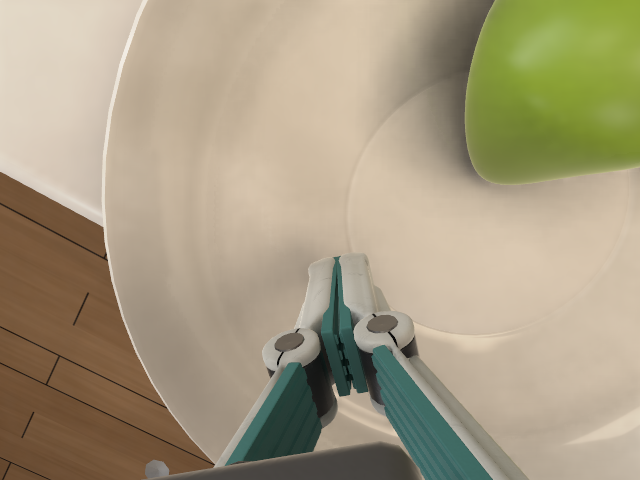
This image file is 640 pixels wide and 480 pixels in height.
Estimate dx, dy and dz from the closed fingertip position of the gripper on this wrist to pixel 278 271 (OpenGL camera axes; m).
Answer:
(-0.030, 0.007, -0.051)

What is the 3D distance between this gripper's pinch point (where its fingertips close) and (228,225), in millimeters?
71

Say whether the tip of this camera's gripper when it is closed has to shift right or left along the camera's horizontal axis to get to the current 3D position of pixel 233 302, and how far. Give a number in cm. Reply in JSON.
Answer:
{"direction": "left", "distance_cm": 5.2}

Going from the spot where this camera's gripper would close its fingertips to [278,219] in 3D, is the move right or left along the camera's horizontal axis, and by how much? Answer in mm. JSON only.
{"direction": "left", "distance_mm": 30}

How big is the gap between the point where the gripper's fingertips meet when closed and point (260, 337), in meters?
0.073

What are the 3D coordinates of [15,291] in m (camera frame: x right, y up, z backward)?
(-0.911, -0.154, -1.306)

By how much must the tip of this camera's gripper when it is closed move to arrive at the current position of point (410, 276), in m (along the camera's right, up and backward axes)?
(0.039, 0.003, -0.062)

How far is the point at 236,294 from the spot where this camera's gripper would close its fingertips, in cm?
6.9

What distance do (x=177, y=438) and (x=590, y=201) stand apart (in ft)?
5.105

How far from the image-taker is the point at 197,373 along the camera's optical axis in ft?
0.641

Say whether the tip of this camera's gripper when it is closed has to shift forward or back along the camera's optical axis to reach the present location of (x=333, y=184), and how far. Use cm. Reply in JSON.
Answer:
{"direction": "forward", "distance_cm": 4.4}

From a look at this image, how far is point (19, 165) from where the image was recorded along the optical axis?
230mm

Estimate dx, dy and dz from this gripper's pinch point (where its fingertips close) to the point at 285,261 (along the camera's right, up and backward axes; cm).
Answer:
(-2.7, 1.2, -5.0)

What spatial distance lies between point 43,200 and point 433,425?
54.25 inches

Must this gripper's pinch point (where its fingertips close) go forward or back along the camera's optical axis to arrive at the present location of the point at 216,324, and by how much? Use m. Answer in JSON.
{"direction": "forward", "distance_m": 0.037}

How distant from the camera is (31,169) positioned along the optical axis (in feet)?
0.754

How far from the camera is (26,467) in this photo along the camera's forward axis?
154.1cm

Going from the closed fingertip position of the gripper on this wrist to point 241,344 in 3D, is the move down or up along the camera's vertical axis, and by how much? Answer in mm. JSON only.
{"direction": "down", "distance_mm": 30}

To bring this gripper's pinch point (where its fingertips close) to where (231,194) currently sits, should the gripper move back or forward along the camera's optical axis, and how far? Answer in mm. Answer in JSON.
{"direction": "forward", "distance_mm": 32}

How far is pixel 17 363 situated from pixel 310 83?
1.608 meters
